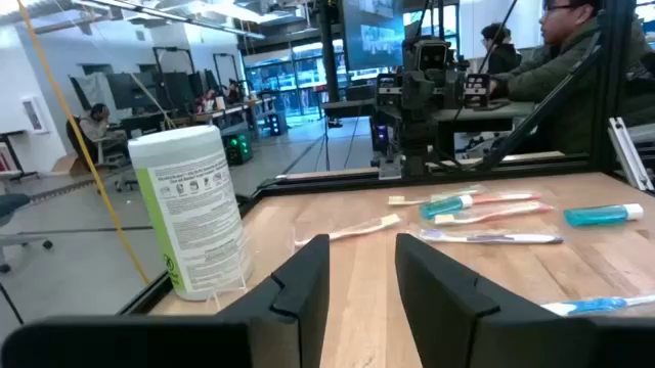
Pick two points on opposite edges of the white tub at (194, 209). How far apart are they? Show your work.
True span ≈ 10.1 cm
Edge pixels: (152, 223), (236, 201)
Span in pixels = √((236 − 152)² + (223 − 201)²) = 87 px
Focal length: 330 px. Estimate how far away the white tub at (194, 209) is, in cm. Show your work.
Distance = focal length × true span / span in pixels = 330 × 10.1 / 87 = 38.3 cm
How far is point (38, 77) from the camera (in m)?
4.830
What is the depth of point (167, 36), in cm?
523.2
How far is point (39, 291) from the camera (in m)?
2.223
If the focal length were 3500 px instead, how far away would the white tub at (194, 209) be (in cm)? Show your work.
Distance = focal length × true span / span in pixels = 3500 × 10.1 / 87 = 406.3 cm
